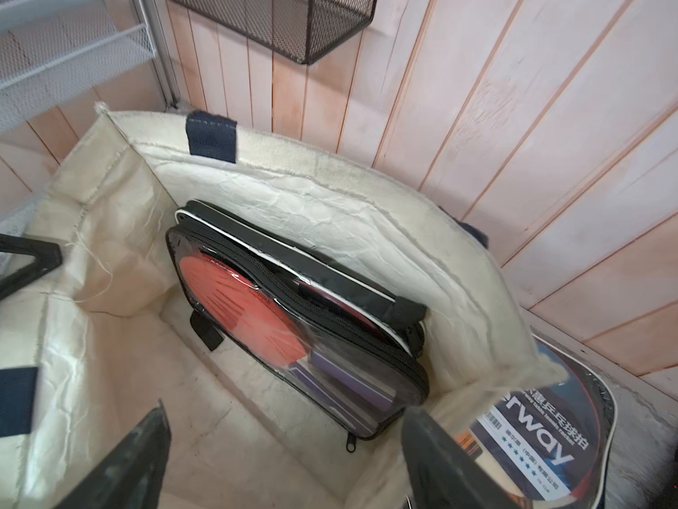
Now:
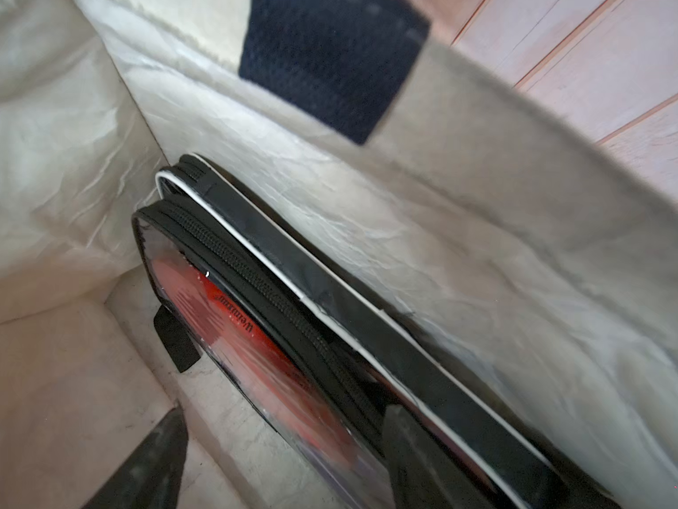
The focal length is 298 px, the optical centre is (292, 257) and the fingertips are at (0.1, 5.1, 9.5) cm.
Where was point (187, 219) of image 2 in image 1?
[194, 227]
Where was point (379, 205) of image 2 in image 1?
[262, 187]
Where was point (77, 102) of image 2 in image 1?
[137, 186]
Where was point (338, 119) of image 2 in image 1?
[224, 157]
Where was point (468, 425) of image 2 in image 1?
[346, 290]
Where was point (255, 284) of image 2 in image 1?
[237, 252]
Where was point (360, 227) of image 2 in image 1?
[265, 202]
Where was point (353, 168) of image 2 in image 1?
[244, 174]
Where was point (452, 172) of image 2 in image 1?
[267, 161]
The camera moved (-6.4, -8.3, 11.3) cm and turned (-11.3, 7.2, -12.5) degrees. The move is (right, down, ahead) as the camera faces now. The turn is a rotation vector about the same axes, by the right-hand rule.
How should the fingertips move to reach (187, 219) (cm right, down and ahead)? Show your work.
In image 1: (194, 227)
Lens distortion: small
With the camera's turn undone = (194, 227) rotated by (11.3, -7.2, 12.5) degrees = (161, 135)
Parallax in y = 135 - 219 = -84 px
Pixels from centre = 135 - 257 = -122 px
Depth = (focal length * move down - pixels from centre * move ahead) / parallax = (298 * (-8.3) - (-122) * 11.3) / (-84) = (-2473.4 - (-1378.6)) / (-84) = -1094.8 / (-84) = 13.0 cm
Right of the camera ~ -4.5 cm
Down from the camera ~ -1.5 cm
From the fingertips = (right, down, depth) - fingertips = (-4.5, -1.5, 13.0) - (0.1, 5.1, 9.5) = (-4.6, -6.6, 3.5) cm
Would the fingertips close on that exact spot? no
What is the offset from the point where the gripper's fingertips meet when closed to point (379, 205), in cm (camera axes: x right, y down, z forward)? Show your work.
In image 1: (262, 187)
Lens distortion: small
With the camera's turn undone = (262, 187) rotated by (11.3, -7.2, 12.5) degrees = (244, 110)
Parallax in x = 244 - 379 = -135 px
Pixels from centre = 244 - 292 = -48 px
Depth = (focal length * move right - pixels from centre * move ahead) / parallax = (298 * (-6.4) - (-48) * 11.3) / (-135) = (-1907.2 - (-542.4)) / (-135) = -1364.8 / (-135) = 10.1 cm
Right of the camera ~ 3.0 cm
Down from the camera ~ -1.6 cm
From the fingertips = (right, down, depth) - fingertips = (3.0, -1.6, 10.1) - (0.1, 5.1, 9.5) = (2.9, -6.7, 0.6) cm
Would the fingertips close on that exact spot? no
